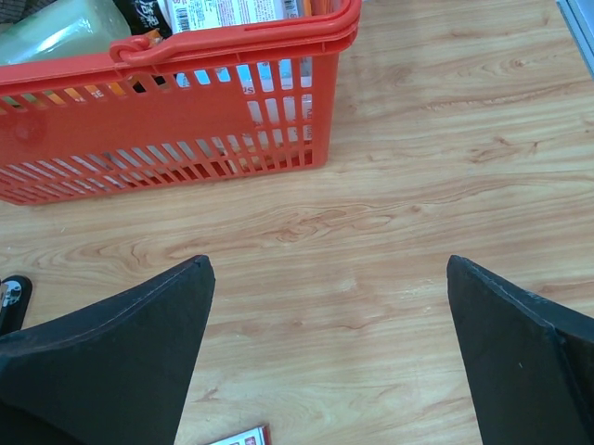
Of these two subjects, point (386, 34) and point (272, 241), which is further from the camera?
point (386, 34)

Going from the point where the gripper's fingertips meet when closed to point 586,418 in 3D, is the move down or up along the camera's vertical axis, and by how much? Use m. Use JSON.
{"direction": "down", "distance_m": 0.017}

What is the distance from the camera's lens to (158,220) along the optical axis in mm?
484

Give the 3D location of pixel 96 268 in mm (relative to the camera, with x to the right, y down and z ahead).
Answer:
(-226, 52, 472)

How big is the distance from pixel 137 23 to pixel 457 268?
431 mm

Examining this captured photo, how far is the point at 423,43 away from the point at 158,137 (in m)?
0.38

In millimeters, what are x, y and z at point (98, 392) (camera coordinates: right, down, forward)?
(-39, 34, 82)

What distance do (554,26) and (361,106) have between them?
297 mm

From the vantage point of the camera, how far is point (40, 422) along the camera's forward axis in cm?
6.8

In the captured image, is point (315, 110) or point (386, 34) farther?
point (386, 34)

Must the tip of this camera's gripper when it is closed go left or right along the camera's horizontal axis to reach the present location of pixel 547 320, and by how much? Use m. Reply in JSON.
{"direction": "right", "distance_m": 0.046}

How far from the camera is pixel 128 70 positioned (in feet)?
0.88

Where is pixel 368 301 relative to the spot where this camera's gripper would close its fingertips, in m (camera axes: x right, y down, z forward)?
(0.070, 0.067, 0.267)

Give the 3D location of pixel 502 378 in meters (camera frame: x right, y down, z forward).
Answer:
(0.052, 0.040, 0.096)

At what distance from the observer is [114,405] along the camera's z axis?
0.287ft

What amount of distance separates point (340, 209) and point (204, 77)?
0.702 feet

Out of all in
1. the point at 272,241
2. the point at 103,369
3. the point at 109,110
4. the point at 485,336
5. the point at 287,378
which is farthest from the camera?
the point at 272,241

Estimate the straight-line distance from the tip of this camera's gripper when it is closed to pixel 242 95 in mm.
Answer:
214

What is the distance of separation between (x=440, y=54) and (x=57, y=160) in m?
0.47

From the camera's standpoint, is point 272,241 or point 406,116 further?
point 406,116

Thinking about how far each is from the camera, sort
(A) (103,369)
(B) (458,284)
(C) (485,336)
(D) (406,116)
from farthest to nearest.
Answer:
(D) (406,116) > (B) (458,284) > (C) (485,336) > (A) (103,369)

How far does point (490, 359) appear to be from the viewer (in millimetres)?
104

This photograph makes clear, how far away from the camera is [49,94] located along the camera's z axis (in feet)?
1.00

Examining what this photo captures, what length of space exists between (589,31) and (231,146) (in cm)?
52.8

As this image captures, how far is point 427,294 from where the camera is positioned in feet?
1.35

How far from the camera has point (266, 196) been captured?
18.75 inches

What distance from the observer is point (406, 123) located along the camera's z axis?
488 mm
